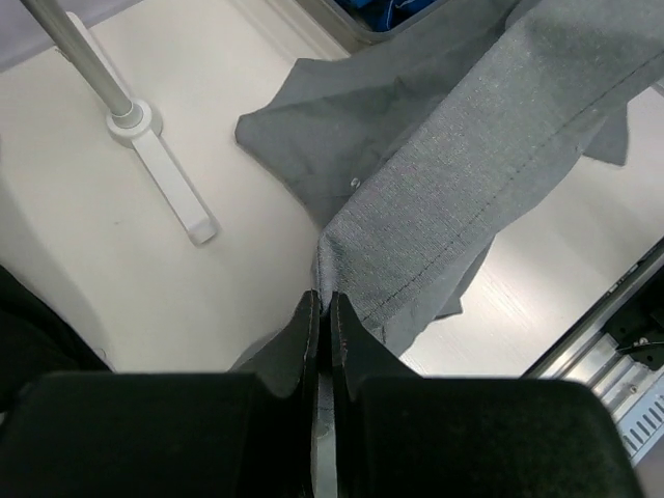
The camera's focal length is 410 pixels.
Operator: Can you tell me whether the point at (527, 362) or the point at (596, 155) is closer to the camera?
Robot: the point at (527, 362)
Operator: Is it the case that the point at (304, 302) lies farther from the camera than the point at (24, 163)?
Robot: no
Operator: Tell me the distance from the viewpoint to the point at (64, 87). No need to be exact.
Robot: 53 centimetres
